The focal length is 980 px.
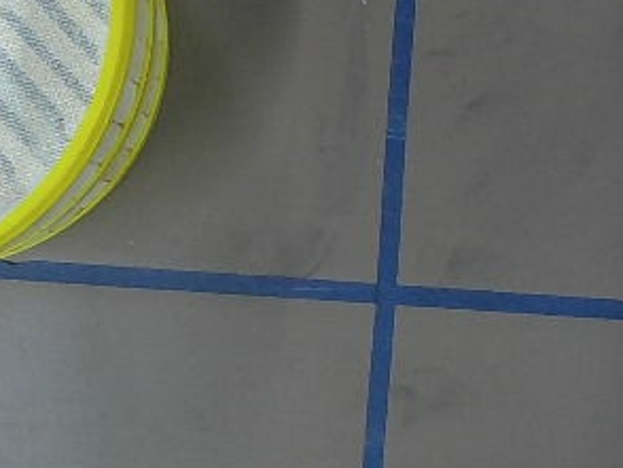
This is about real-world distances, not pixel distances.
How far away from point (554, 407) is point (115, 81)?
27.2 centimetres

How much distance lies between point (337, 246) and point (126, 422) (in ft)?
0.439

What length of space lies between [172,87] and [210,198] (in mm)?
56

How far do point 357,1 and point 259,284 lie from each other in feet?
0.480

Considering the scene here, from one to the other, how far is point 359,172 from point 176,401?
143 millimetres

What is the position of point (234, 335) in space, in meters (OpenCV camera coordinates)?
(-0.038, 0.050, 0.480)

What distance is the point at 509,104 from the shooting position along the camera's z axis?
478 millimetres

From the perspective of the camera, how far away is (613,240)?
48.2 cm

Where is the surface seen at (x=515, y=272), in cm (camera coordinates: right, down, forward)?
(10.1, 1.9, 48.1)

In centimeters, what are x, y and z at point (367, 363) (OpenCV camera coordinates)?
(2.8, 6.4, 48.2)

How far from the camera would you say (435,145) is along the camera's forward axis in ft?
1.569

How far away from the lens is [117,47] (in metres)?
0.350

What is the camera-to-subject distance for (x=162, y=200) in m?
0.476

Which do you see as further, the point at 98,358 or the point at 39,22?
the point at 98,358

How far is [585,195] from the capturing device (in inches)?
18.93

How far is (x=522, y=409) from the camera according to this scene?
48.4cm

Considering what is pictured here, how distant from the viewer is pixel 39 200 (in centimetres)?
35.0

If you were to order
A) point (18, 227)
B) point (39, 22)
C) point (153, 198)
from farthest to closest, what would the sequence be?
1. point (153, 198)
2. point (39, 22)
3. point (18, 227)

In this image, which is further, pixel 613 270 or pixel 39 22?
pixel 613 270

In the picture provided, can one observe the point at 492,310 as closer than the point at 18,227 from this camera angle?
No

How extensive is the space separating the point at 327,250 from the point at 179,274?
7.3 centimetres

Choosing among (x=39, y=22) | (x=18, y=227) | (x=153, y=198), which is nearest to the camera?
(x=18, y=227)

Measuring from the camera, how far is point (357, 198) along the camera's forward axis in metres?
0.478
